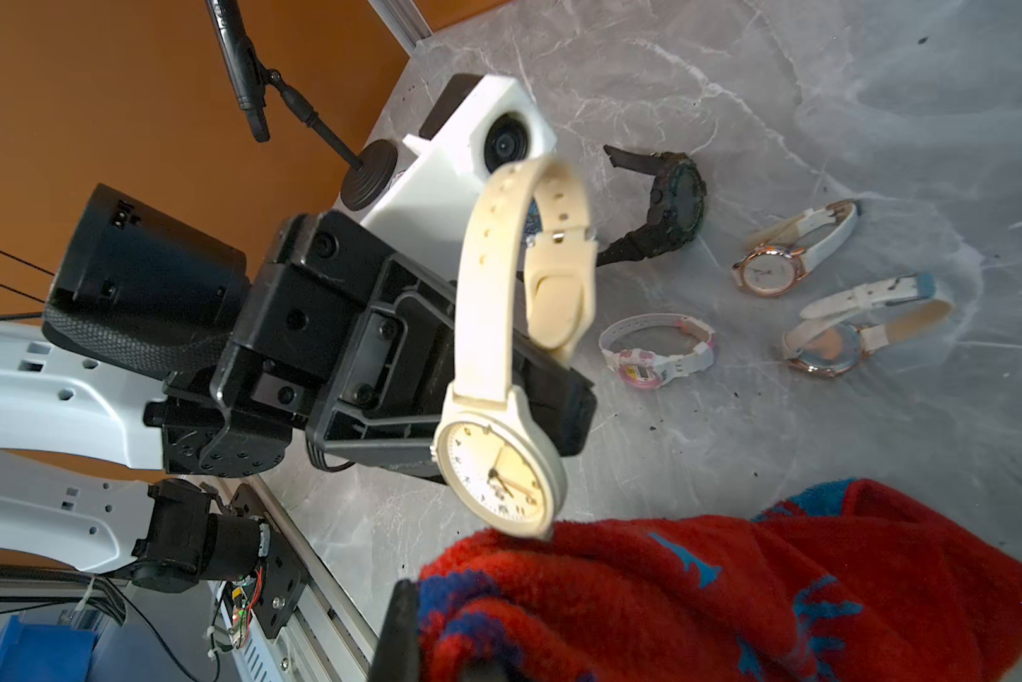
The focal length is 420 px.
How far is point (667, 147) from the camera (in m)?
0.353
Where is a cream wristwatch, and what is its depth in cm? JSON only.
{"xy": [483, 367], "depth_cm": 8.7}
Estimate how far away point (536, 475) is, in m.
0.086
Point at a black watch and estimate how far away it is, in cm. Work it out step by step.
Position in the image: (677, 199)
Edges: (649, 258), (656, 152)
Span in pixels = √((656 - 649)² + (258 - 152)²) = 106 px
True span ≈ 7.5 cm
Depth = focal length · true span / span in pixels = 420 · 7.5 / 106 = 29.7 cm
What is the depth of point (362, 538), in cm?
40.6
